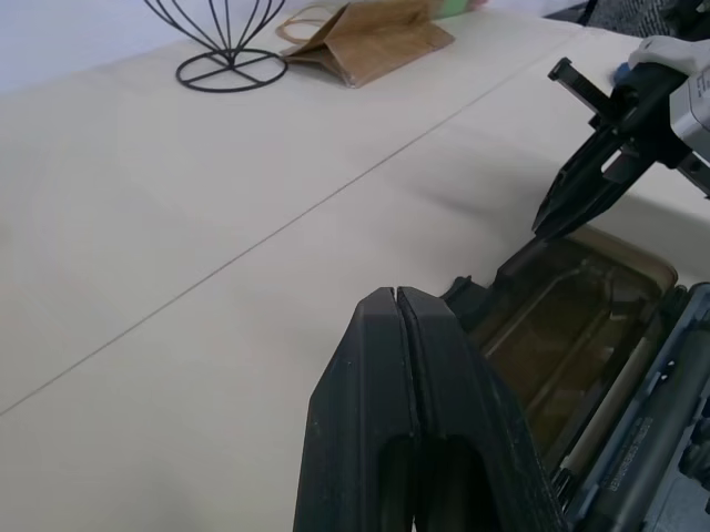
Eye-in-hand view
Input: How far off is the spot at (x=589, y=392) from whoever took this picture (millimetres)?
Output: 204 millimetres.
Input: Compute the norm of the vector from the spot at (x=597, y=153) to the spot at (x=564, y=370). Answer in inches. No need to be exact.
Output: 5 inches.
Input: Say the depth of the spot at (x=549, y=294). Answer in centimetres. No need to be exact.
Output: 25 centimetres.
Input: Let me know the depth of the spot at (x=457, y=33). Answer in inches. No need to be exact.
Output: 25 inches.
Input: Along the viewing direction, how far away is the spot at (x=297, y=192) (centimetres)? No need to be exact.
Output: 34 centimetres.
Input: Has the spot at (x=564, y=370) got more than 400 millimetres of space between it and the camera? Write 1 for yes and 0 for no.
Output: 0
